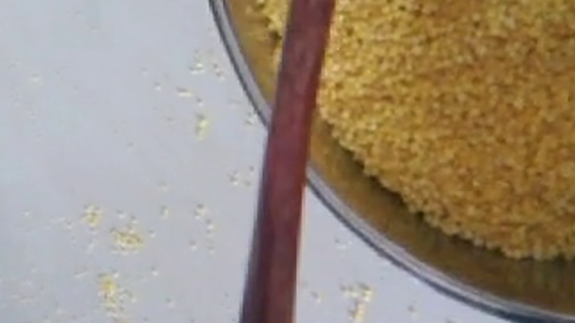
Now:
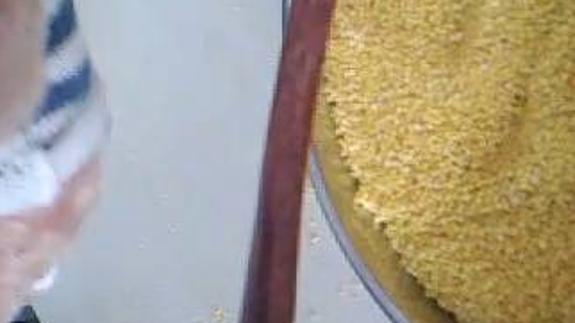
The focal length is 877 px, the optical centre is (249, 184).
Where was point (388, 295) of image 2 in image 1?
[322, 178]
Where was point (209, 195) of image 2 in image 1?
[76, 76]
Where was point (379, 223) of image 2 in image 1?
hidden
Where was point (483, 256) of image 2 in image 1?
[438, 121]
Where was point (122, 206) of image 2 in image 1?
out of view
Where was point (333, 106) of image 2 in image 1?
out of view
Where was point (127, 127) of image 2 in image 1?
out of view
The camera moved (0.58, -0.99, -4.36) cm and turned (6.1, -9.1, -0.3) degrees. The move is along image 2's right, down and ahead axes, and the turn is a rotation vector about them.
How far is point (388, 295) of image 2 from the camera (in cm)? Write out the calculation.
In image 1: (322, 178)
Lens distortion: small
Corrected for the turn = (322, 178) rotated by (-6.1, 9.1, 0.3) degrees = (466, 274)
Disparity in x = 466 - 388 = 78 px
Pixels from centre = 466 - 249 = 217 px
Depth = (focal length * move right - pixels from centre * move ahead) / disparity = (877 * 0.58 - 217 * (-4.36)) / 78 = (508.66 - (-946.12)) / 78 = 1454.78 / 78 = 18.7 cm
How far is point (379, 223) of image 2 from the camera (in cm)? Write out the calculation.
In image 1: hidden, so can't triangulate
Estimated depth ≈ 20.2 cm
